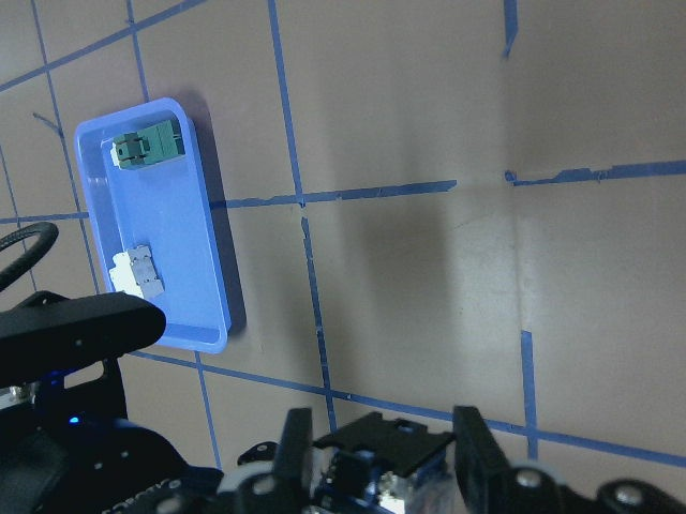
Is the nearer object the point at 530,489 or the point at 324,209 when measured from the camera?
the point at 530,489

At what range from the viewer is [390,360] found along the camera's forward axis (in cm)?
54.2

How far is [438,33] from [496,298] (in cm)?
24.1

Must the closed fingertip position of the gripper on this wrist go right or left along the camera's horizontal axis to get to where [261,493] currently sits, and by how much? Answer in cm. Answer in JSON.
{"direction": "left", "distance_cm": 3.0}

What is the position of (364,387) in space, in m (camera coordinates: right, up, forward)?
(0.023, -0.149, 0.572)

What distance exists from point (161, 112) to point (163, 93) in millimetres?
42

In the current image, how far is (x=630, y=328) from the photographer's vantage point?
40.2cm

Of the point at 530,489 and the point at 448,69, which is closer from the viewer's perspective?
the point at 530,489

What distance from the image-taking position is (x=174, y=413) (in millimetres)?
807

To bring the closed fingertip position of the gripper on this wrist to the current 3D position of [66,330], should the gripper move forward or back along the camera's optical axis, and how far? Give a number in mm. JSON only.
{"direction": "forward", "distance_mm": 52}

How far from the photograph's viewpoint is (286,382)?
0.643 metres

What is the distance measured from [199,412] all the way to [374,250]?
1.415ft

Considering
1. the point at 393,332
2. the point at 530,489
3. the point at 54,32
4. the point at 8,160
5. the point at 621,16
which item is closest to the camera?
the point at 530,489

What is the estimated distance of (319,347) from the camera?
596mm

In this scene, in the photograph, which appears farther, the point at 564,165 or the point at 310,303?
the point at 310,303

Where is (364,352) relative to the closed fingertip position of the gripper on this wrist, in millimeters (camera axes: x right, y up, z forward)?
(10, -50, 400)

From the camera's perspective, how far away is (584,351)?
427mm

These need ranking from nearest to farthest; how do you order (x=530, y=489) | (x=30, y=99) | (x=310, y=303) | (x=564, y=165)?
(x=530, y=489)
(x=564, y=165)
(x=310, y=303)
(x=30, y=99)

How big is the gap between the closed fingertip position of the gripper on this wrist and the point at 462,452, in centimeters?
2.7

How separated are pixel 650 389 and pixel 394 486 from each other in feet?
1.177

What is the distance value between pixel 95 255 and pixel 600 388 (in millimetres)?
760

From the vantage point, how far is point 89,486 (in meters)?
0.200

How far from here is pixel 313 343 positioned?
23.61 inches

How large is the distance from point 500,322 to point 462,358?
0.186 ft

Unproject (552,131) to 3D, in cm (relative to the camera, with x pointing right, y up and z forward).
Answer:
(16.7, 10.1, 40.1)

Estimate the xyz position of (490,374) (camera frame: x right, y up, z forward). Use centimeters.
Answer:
(14.0, -11.3, 48.0)

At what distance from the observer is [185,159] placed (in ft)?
2.126
